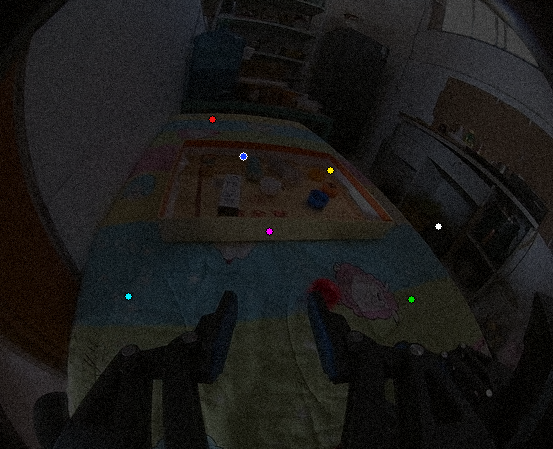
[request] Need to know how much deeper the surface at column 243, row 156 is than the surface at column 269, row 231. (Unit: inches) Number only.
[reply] 6.2
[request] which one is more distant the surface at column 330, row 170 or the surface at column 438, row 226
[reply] surface at column 438, row 226
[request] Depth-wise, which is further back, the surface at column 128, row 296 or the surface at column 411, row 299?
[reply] surface at column 411, row 299
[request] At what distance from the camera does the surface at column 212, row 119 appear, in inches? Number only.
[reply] 22.9
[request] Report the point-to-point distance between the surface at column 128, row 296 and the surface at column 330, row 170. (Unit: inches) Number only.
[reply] 16.1
